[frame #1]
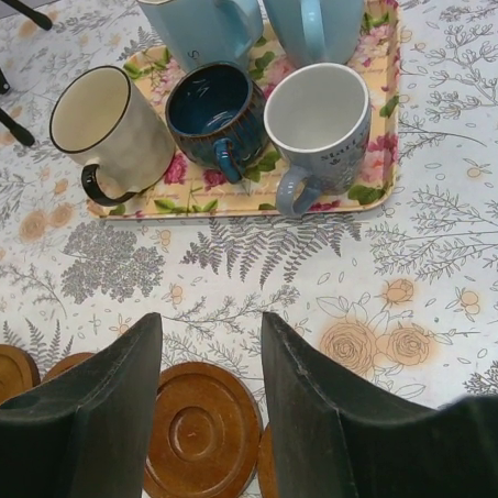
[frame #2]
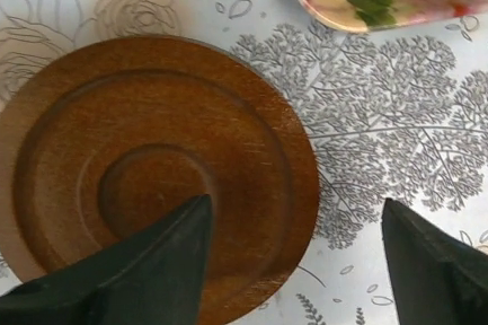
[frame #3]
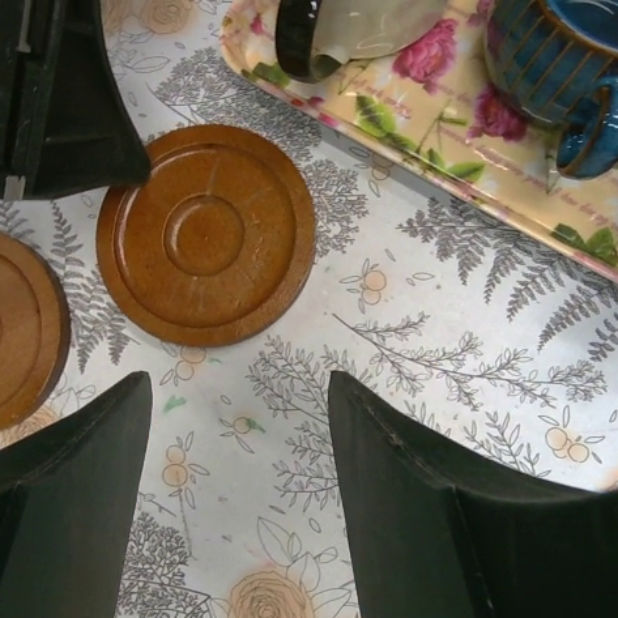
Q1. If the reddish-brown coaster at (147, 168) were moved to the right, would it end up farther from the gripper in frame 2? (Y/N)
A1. N.

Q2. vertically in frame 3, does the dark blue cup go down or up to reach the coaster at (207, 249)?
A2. Down.

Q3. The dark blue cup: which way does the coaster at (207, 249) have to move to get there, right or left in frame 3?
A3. Right.

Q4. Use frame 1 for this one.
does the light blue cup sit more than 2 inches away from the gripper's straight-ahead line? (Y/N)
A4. N.

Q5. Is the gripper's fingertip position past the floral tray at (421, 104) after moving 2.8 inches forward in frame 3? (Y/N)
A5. N.

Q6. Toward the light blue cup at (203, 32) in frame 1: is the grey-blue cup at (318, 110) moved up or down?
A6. Up.

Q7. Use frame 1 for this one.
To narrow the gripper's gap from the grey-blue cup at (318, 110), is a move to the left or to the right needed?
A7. Right.

